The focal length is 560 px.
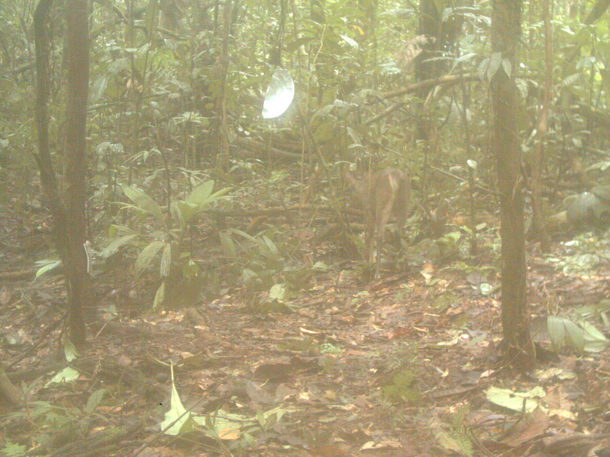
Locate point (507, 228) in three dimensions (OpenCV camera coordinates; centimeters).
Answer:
(72, 0, 204)

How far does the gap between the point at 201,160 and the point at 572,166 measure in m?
1.92

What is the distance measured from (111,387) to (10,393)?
0.36 metres

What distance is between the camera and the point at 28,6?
238cm

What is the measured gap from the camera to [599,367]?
62.6 inches

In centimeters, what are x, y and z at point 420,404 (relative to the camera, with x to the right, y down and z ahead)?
(41, 62, 201)

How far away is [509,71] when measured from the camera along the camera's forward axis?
6.24 feet

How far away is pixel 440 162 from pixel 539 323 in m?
1.54

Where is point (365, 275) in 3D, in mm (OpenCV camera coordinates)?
(352, 278, 3325)

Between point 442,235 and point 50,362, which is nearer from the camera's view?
point 50,362

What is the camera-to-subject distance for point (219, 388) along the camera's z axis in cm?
213

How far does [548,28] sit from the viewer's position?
197 cm

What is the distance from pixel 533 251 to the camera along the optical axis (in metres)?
2.20

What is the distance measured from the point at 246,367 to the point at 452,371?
818 millimetres

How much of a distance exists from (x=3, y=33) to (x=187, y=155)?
1.06 meters

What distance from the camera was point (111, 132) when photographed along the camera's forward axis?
3.29m

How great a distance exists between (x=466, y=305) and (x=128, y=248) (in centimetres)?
181

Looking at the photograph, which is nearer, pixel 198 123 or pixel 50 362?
pixel 50 362

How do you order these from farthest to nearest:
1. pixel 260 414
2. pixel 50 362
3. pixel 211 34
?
pixel 211 34
pixel 50 362
pixel 260 414

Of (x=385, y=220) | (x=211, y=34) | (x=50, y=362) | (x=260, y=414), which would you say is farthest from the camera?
(x=385, y=220)

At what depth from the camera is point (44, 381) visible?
221 centimetres

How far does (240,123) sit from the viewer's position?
2956 mm
